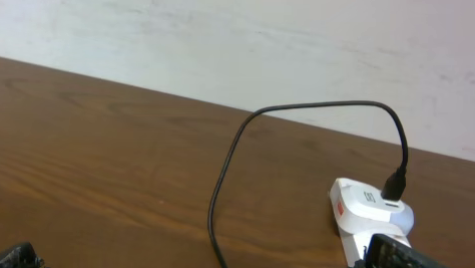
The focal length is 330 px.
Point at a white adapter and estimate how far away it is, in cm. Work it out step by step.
Location: (370, 216)
Endpoints: (337, 224), (406, 205)
Size in the image = sqrt((406 - 337)**2 + (224 - 205)**2) = 72 px
Physical size ~ 7.1 cm
Distance = focal length * physical size / size in the image = 330 * 7.1 / 72 = 32.5 cm
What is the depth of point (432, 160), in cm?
54.5
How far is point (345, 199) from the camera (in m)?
0.334
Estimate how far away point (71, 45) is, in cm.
61.5
